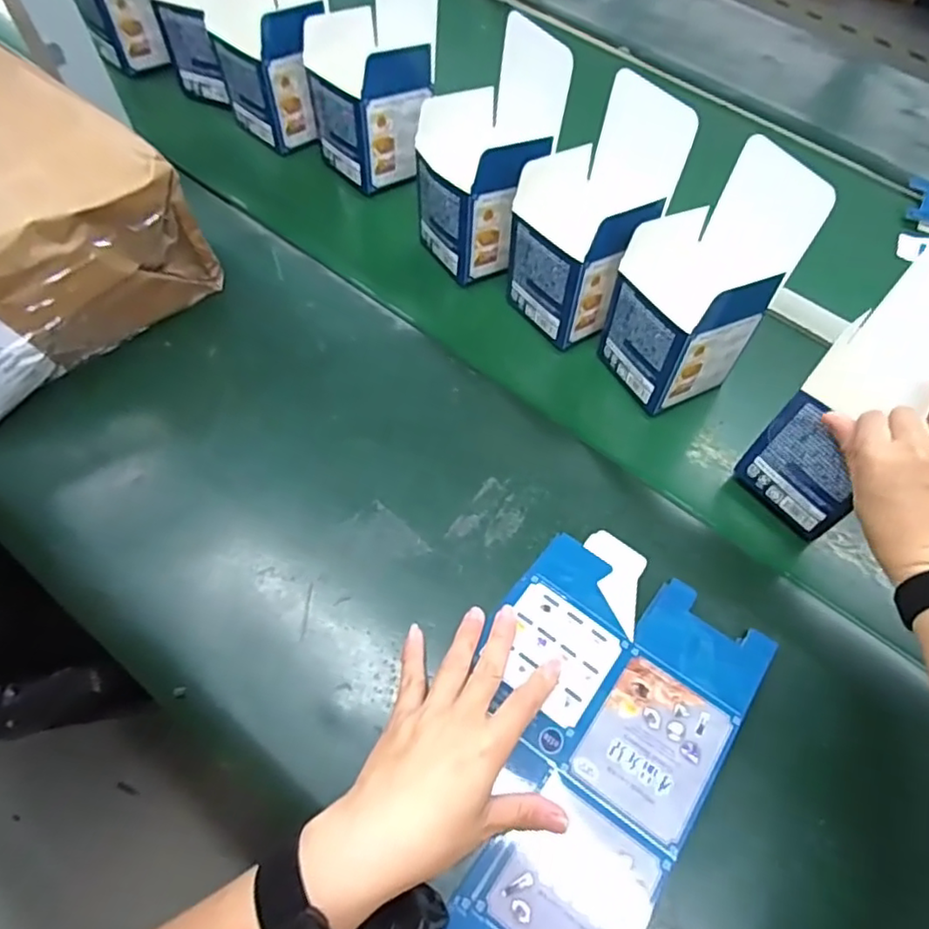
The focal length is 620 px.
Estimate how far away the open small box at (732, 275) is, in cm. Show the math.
Edge pixels: (783, 149), (630, 392)
Actual size ≈ 22.0 cm
Size in pixels = √((783 − 630)² + (392 − 149)²) = 287 px
Distance = focal length × actual size ÷ size in pixels = 620 × 22.0 ÷ 287 = 47.5 cm
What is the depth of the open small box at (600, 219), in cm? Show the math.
Edge pixels: (652, 83), (525, 317)
Actual size ≈ 21.4 cm
Size in pixels = √((652 − 525)² + (317 − 83)²) = 266 px
Distance = focal length × actual size ÷ size in pixels = 620 × 21.4 ÷ 266 = 49.9 cm
